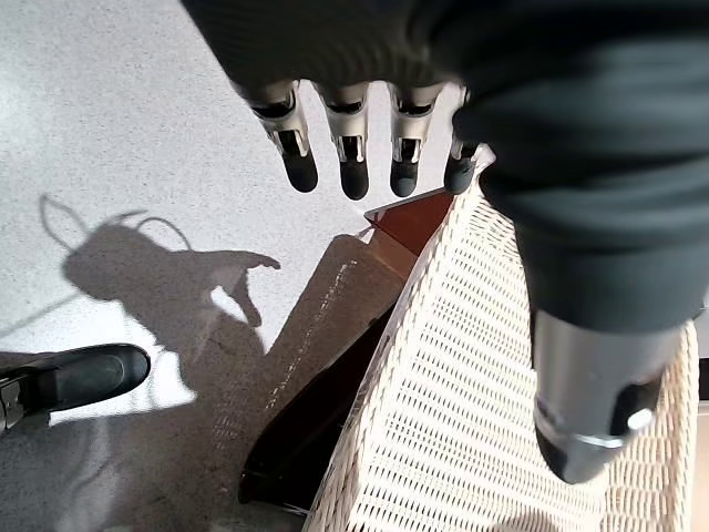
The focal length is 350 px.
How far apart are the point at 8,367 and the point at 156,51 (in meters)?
0.453

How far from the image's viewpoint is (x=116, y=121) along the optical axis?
0.460m

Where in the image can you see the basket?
[465, 399]

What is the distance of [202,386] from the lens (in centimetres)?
48.3

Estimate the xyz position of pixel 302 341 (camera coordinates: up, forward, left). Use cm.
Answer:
(-9.2, 56.4, 9.7)

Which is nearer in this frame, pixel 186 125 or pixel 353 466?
pixel 353 466

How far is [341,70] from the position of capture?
0.250ft

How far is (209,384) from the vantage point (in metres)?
0.488

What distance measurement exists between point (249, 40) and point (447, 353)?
28.1 centimetres

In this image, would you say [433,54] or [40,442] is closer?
[433,54]

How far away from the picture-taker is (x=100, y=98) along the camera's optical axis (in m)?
0.454

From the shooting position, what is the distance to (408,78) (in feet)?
0.249

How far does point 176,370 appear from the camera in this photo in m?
0.470

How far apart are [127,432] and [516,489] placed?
45.1 cm

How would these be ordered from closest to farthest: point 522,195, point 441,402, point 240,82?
1. point 522,195
2. point 240,82
3. point 441,402

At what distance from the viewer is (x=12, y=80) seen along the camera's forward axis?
409 mm

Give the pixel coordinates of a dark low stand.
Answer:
(322, 433)

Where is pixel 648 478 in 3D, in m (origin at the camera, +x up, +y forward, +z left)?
(-0.193, 0.345, -0.286)

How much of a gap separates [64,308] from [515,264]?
20.65 inches
